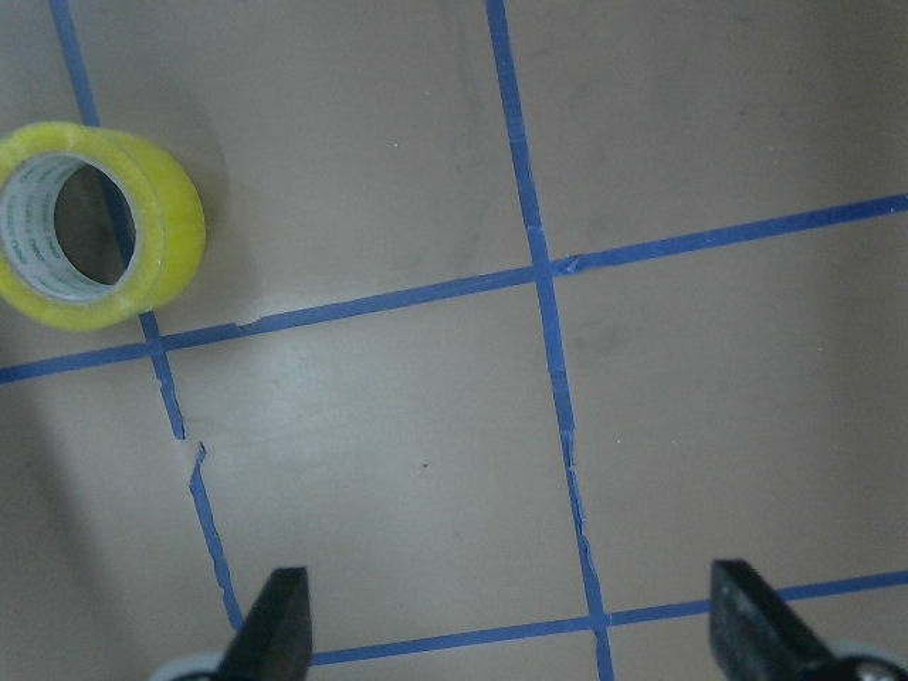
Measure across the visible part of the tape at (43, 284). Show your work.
Real span ≈ 10.6 cm
Opposite edges: (102, 129), (102, 327)
Apparent span = 327 − 129 = 198 px
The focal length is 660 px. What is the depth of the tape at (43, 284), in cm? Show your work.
Depth = focal length × real span / apparent span = 660 × 10.6 / 198 = 35.3 cm
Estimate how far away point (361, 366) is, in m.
0.411
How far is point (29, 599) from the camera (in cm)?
46.4
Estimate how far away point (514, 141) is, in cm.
37.6
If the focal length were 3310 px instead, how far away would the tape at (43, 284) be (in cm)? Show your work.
Depth = focal length × real span / apparent span = 3310 × 10.6 / 198 = 177.2 cm
